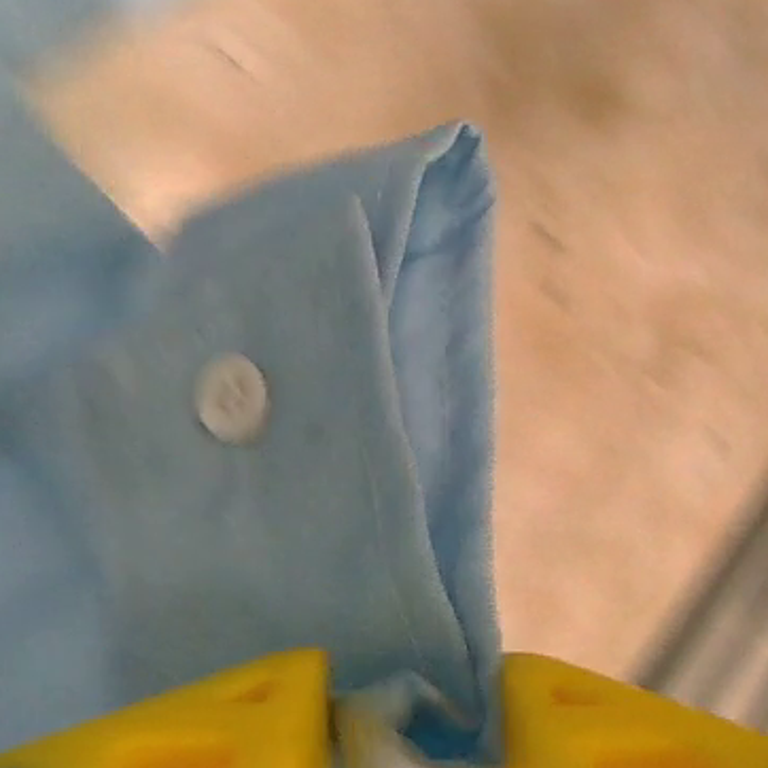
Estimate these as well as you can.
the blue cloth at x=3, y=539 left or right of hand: left
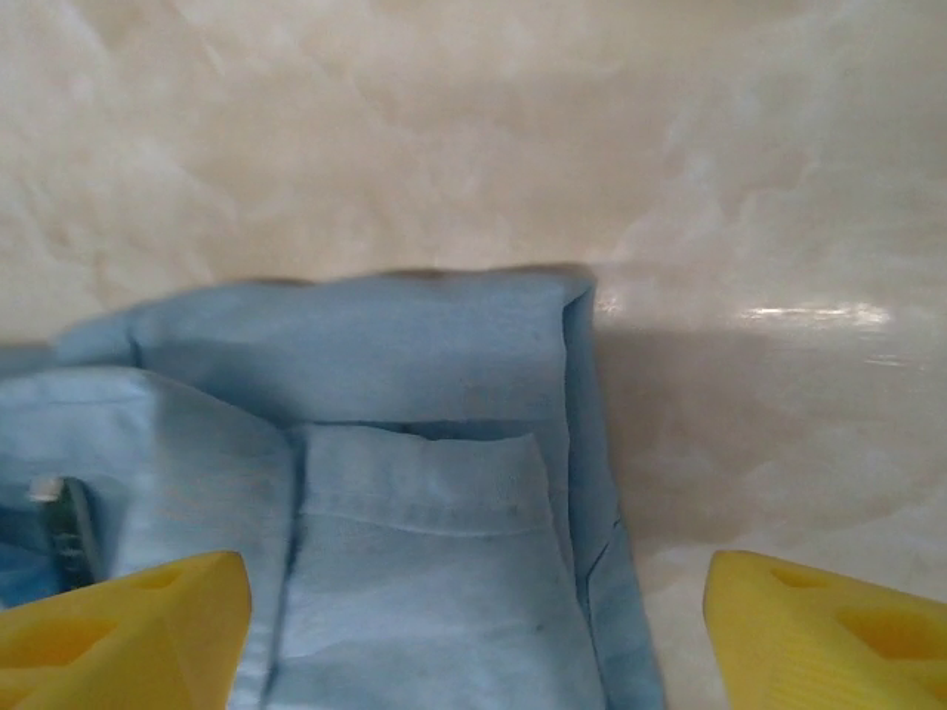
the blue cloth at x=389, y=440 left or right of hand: left
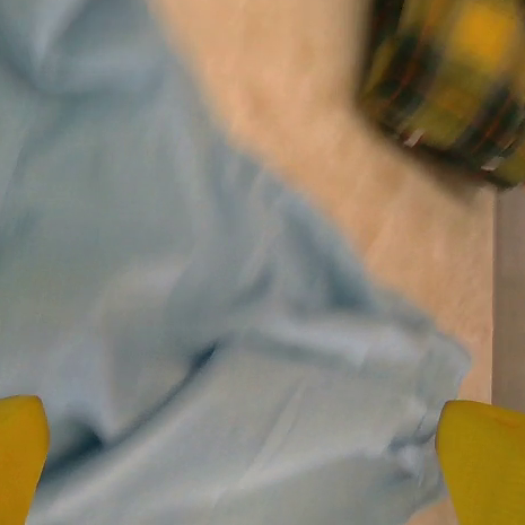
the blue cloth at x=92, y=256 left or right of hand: left
